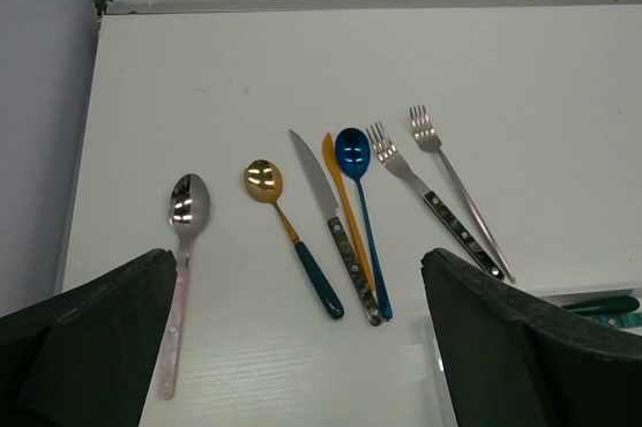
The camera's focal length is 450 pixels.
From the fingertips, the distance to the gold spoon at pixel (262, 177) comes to 0.325 m.
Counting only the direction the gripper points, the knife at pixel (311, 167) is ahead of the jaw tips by 0.262 m.
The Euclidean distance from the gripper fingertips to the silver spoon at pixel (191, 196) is 0.320 m.
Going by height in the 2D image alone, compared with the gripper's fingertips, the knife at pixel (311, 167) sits higher.
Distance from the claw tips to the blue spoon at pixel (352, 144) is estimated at 0.352 m.
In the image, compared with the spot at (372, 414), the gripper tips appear higher.
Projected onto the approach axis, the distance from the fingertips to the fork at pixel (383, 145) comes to 0.292 m.
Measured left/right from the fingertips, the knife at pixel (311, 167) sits 0.001 m to the right.
